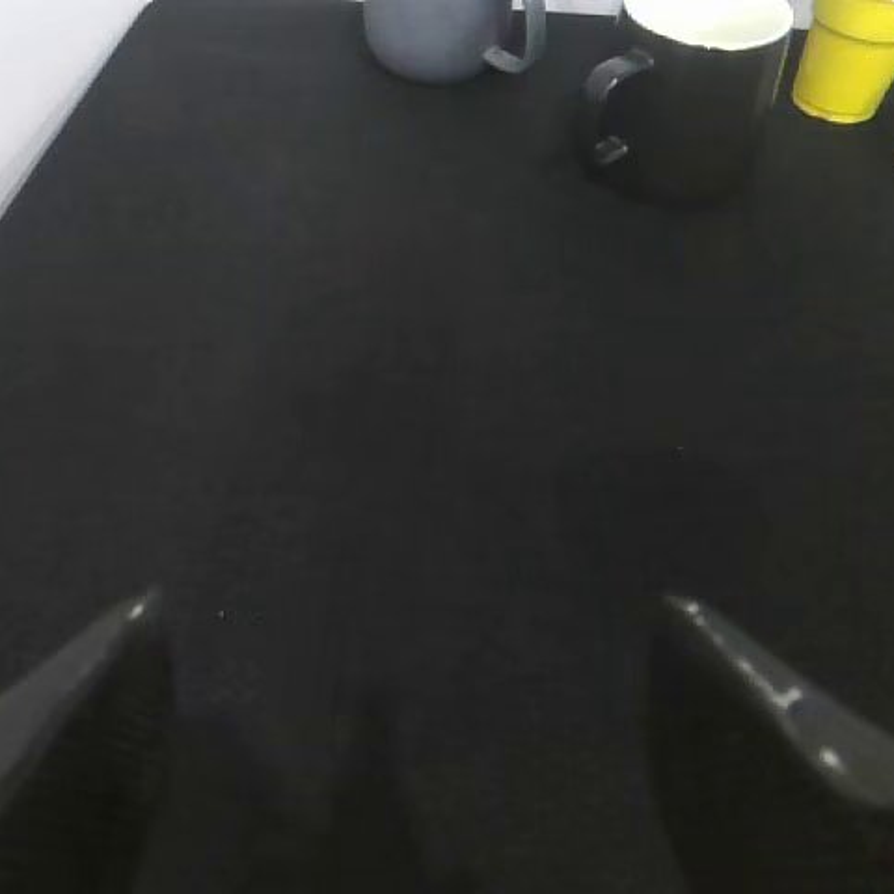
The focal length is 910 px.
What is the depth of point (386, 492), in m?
0.349
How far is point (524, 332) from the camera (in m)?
0.409
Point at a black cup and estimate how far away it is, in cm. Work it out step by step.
Pixel: (691, 99)
Edge pixels: (589, 74), (768, 110)
Size in pixels = √((768 - 589)² + (110 - 74)²) = 183 px
True size ≈ 9.4 cm
Depth = focal length × true size / size in pixels = 910 × 9.4 / 183 = 46.7 cm
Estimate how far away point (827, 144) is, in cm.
51.5
